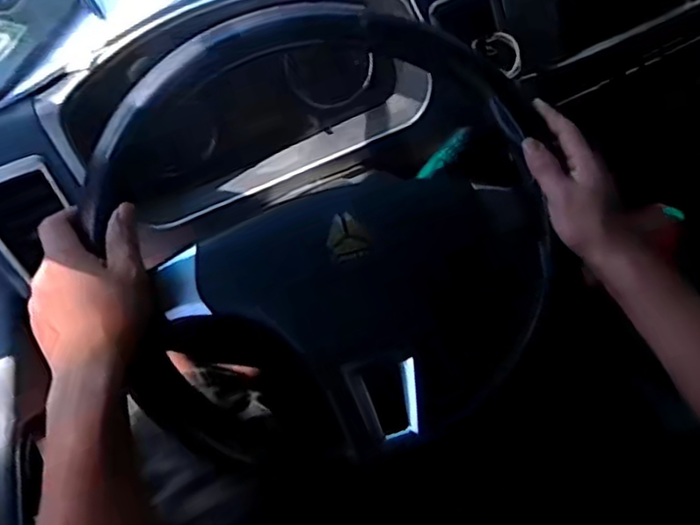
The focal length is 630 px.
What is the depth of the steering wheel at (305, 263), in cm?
57.9
